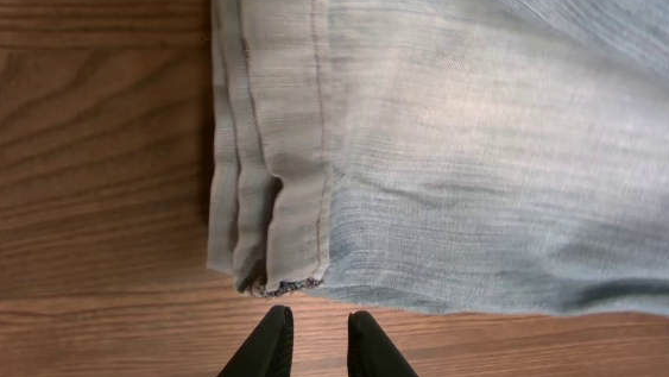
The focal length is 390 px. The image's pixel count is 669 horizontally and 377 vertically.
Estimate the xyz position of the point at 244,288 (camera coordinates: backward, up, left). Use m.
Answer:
(-0.207, -0.054, 0.049)

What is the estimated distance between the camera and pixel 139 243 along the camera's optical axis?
0.630 ft

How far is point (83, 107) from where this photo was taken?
6.26 inches

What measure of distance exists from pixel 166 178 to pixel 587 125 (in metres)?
0.21

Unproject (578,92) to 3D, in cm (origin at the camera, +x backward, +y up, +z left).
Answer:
(-18.9, 4.7, -11.8)

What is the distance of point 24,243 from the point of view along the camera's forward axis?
182mm

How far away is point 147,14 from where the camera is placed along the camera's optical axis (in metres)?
0.15

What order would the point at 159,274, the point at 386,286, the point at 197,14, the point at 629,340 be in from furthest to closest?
the point at 629,340 > the point at 386,286 > the point at 159,274 > the point at 197,14

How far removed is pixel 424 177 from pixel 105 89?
15.2 cm

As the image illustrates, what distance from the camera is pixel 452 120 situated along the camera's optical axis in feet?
0.61

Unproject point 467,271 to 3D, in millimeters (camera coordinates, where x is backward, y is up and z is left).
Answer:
(-231, -49, -79)

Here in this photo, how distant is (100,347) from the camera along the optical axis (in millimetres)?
219

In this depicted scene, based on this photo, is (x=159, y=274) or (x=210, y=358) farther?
(x=210, y=358)

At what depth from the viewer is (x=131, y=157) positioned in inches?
6.77

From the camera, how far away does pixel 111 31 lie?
148mm

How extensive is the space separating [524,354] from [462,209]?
143 mm

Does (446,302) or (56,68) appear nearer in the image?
(56,68)

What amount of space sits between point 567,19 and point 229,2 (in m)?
0.15

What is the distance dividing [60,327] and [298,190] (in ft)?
0.52

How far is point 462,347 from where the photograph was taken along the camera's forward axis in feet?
0.87

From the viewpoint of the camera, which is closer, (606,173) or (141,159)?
(141,159)

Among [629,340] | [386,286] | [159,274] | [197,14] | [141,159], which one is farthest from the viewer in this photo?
[629,340]

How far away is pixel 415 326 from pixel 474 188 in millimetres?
100
